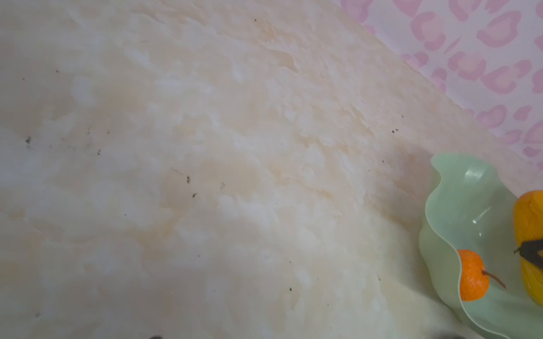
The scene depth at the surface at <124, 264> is 18cm.
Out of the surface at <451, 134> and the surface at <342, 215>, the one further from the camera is the surface at <451, 134>.
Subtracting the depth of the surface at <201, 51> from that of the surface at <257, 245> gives -8cm.
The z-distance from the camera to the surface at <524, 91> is 53cm.
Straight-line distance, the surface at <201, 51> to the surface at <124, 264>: 20cm.
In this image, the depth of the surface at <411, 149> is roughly 39cm.
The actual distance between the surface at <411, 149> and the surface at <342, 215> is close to 19cm.
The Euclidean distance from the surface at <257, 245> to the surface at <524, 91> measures 64cm.
